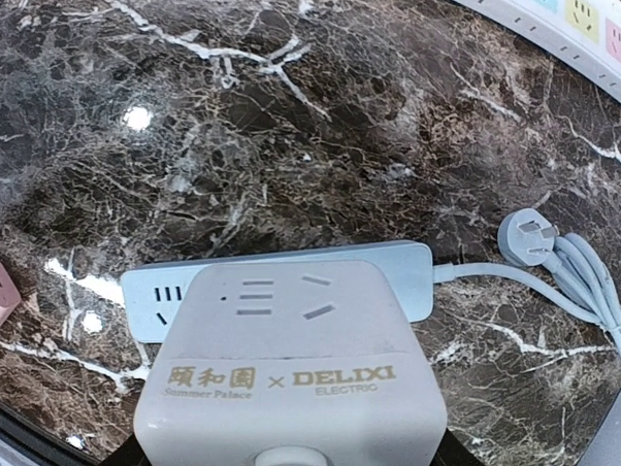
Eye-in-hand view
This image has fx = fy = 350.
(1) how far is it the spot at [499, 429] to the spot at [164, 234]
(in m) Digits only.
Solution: 0.290
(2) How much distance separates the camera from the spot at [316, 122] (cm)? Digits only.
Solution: 20.0
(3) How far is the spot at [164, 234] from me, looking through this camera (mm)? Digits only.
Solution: 203
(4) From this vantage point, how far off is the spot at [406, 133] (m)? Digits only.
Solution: 0.202
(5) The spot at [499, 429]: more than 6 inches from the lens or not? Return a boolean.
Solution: true
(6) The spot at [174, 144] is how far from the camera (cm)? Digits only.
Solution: 19.8
